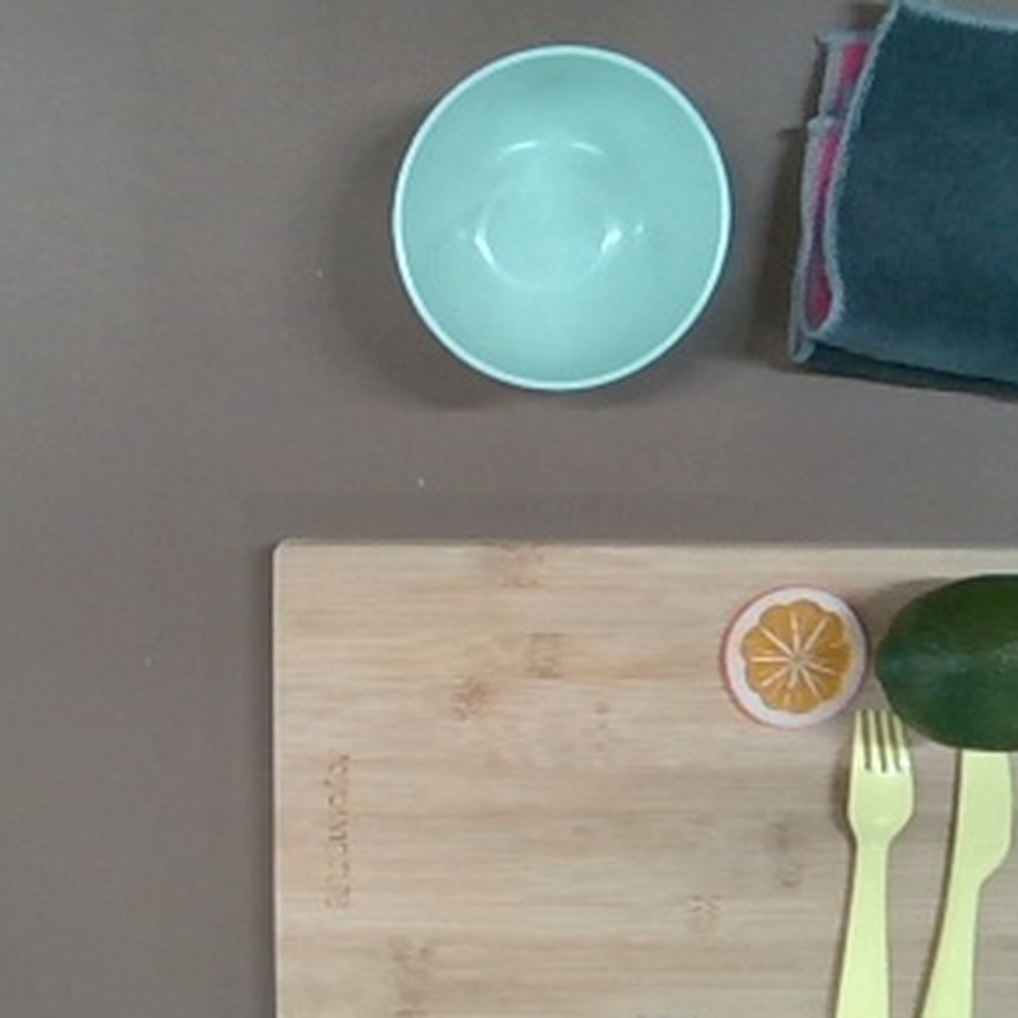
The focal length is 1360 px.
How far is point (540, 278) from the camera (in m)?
0.53
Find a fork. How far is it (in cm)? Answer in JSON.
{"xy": [876, 750], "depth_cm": 54.7}
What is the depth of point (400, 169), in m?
0.54
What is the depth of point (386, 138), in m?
0.53
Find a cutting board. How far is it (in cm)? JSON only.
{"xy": [543, 844], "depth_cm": 56.7}
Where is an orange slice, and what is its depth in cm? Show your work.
Position in the image: (799, 641)
Opposite edges: (725, 655), (865, 655)
Size in the image = 865 - 725 = 140 px
True size ≈ 5.6 cm
Depth = focal length × true size / size in the image = 1360 × 5.6 / 140 = 54.4 cm
